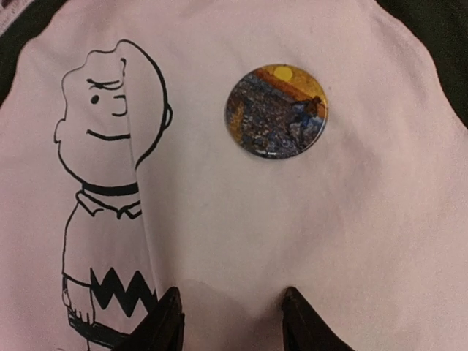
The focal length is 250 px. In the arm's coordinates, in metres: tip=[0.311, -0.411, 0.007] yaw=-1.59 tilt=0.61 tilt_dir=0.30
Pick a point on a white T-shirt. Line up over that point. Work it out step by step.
White T-shirt: at (114, 133)
Where the gripper would land: (235, 296)
Error right in the image ≈ -0.065 m
Error up in the image ≈ 0.076 m
Image right, in the arm's axes = (cos(yaw), sin(yaw)) = (cos(-1.59), sin(-1.59)) = (-0.019, -1.000)
Image up, in the arm's axes = (-sin(yaw), cos(yaw)) = (1.000, -0.019)
Move = error right × image right + error up × image up = -0.065 × (-0.019, -1.000) + 0.076 × (1.000, -0.019) = (0.077, 0.064) m
Goal = tip + move = (0.311, -0.411) + (0.077, 0.064) = (0.388, -0.347) m
Length of the move = √(0.077² + 0.064²) = 0.100 m
Lined up before moving (within 0.02 m)? 0.100 ≥ 0.02, so no
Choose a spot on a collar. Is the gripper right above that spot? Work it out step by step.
Collar: at (93, 205)
Where the gripper would land: (235, 296)
Error right in the image ≈ -0.078 m
Error up in the image ≈ 0.038 m
Image right, in the arm's axes = (cos(yaw), sin(yaw)) = (cos(-1.59), sin(-1.59)) = (-0.019, -1.000)
Image up, in the arm's axes = (-sin(yaw), cos(yaw)) = (1.000, -0.019)
Move = error right × image right + error up × image up = -0.078 × (-0.019, -1.000) + 0.038 × (1.000, -0.019) = (0.039, 0.077) m
Goal = tip + move = (0.311, -0.411) + (0.039, 0.077) = (0.350, -0.334) m
Length of the move = √(0.039² + 0.077²) = 0.086 m
Lined up (within 0.02 m)? 0.086 ≥ 0.02, so no
